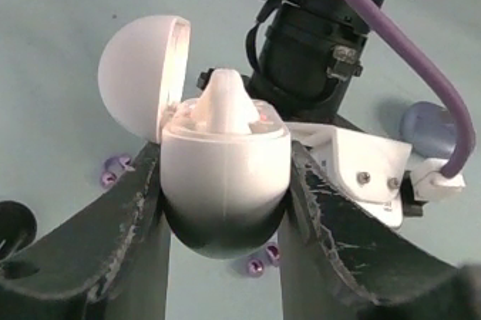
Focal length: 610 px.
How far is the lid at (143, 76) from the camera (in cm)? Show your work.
Physical size ≈ 1.7 cm
Edges: (99, 72), (184, 81)
Size in pixels = √((184 - 99)² + (81 - 72)²) = 85 px
Distance from the camera = focal length × physical size / size in pixels = 610 × 1.7 / 85 = 12.2 cm
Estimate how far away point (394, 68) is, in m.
0.572
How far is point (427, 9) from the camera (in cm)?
63.0
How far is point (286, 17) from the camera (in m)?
0.347
